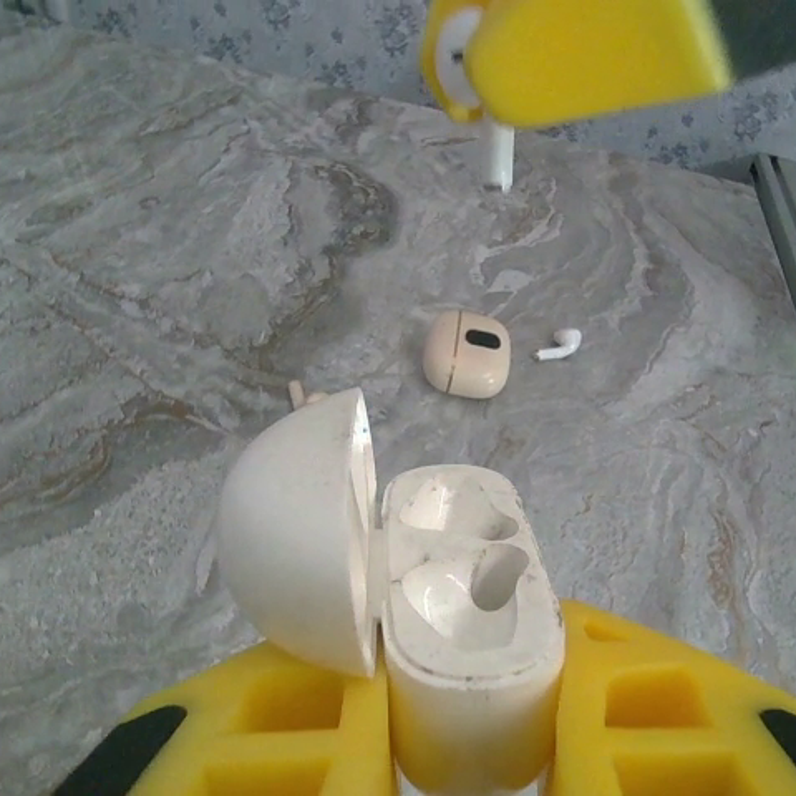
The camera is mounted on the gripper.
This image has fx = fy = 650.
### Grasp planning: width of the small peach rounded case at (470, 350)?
4.5 cm

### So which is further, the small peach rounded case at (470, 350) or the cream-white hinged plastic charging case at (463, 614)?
the small peach rounded case

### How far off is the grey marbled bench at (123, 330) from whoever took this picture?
33.1 cm

